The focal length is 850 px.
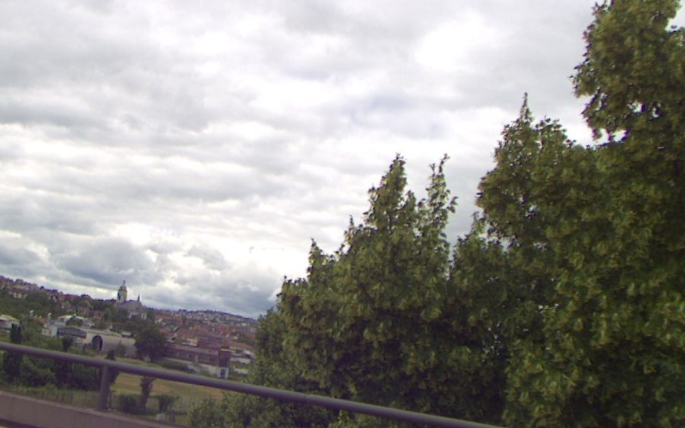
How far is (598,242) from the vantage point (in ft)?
28.4

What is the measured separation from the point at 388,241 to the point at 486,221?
1.12 meters

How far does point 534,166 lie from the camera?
884 cm

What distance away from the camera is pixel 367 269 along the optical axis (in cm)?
823

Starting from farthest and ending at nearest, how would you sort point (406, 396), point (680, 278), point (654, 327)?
point (406, 396) → point (680, 278) → point (654, 327)

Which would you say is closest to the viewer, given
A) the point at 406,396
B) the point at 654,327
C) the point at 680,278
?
the point at 654,327

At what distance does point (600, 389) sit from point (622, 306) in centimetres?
76

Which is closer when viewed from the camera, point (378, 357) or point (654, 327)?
point (654, 327)

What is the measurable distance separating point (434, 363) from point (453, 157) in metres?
2.11

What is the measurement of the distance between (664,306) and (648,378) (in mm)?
609

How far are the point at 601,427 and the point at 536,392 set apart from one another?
2.37ft

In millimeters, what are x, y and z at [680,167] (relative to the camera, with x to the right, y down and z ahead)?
(3076, -372, 8785)

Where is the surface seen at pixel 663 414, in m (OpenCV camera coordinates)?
(2.61, 1.63, 7.50)

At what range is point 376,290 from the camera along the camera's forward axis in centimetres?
806

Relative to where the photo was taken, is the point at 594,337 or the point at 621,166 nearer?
the point at 594,337

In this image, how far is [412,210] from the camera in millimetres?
8906

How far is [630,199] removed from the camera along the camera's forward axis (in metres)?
8.32

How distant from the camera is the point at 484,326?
8687mm

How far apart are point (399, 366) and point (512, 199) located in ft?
6.38

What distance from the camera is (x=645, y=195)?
27.2ft

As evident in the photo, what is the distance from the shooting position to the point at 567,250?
8.29m

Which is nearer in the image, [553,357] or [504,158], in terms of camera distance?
[553,357]

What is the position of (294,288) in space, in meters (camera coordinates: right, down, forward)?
(-0.51, 0.76, 8.99)
